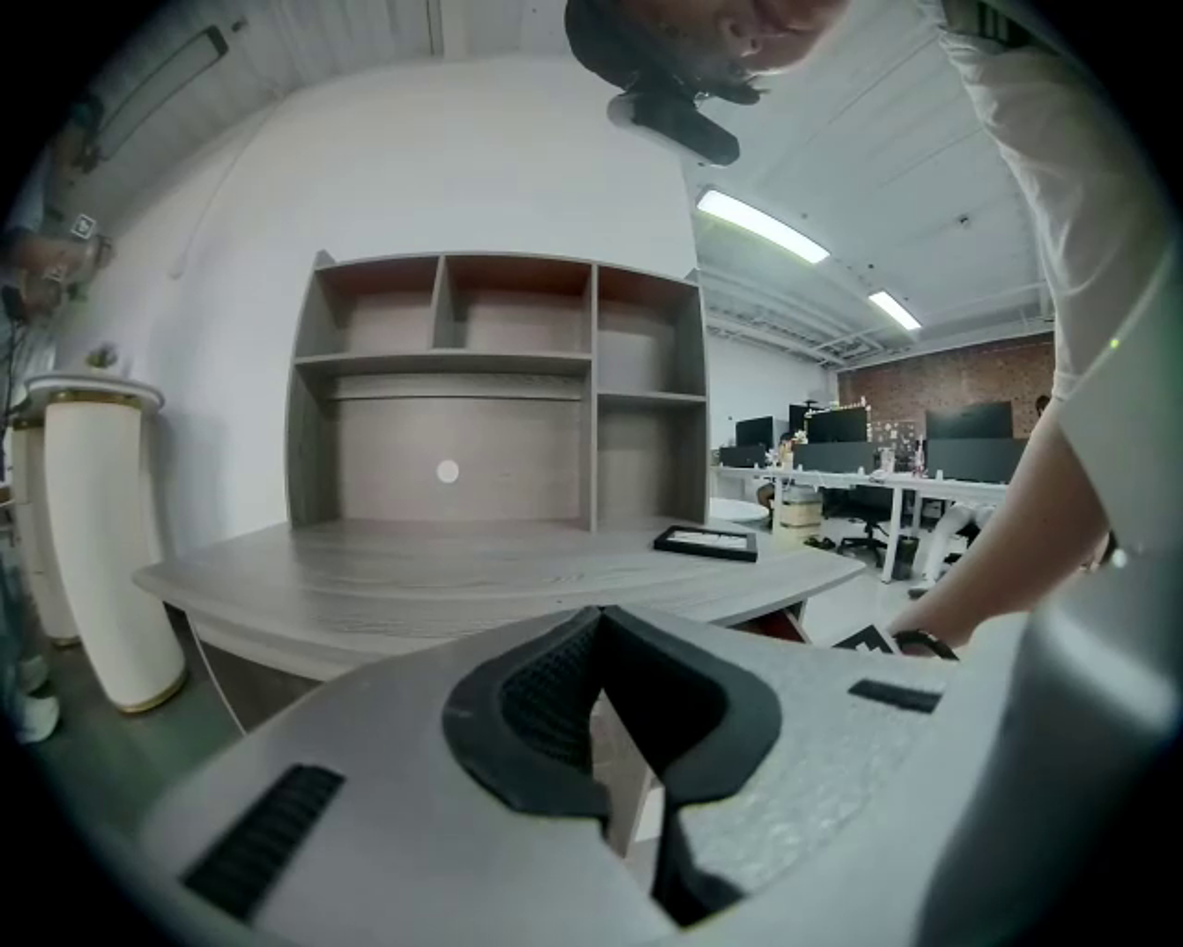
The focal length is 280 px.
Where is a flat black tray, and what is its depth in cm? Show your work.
Pixel: (705, 541)
Edge pixels: (657, 536), (756, 549)
Apparent size = √((756 − 657)² + (549 − 536)²) = 100 px
True size ≈ 15.5 cm
Depth = focal length × true size / apparent size = 280 × 15.5 / 100 = 43.4 cm
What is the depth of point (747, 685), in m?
0.049
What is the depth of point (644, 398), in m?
0.563
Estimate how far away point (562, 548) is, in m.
0.429
